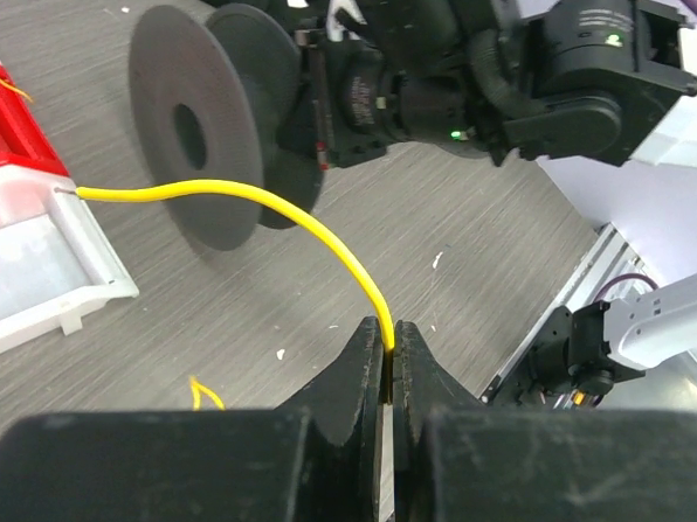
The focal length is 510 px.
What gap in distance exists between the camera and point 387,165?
65.5 centimetres

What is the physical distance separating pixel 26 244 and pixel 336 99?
31.2cm

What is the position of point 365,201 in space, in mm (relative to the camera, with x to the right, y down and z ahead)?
(22, -73, 621)

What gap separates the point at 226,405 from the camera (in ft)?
1.561

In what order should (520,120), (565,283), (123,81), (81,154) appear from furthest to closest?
(565,283), (123,81), (81,154), (520,120)

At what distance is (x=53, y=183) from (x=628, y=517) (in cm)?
49.6

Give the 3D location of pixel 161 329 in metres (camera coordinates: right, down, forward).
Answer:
(-0.170, 0.063, 0.479)

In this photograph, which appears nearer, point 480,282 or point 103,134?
point 103,134

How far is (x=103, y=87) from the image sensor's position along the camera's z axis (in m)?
0.545

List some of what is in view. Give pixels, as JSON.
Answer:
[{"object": "thin yellow cable", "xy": [250, 196]}]

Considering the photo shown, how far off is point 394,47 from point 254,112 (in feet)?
0.497

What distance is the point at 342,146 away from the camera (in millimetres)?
353

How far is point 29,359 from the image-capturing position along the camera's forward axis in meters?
0.432

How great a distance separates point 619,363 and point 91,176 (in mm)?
550

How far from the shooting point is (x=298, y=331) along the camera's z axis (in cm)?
52.8

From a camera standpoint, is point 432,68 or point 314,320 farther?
point 314,320

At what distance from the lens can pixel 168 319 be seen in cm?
48.5

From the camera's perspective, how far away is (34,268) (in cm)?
45.7
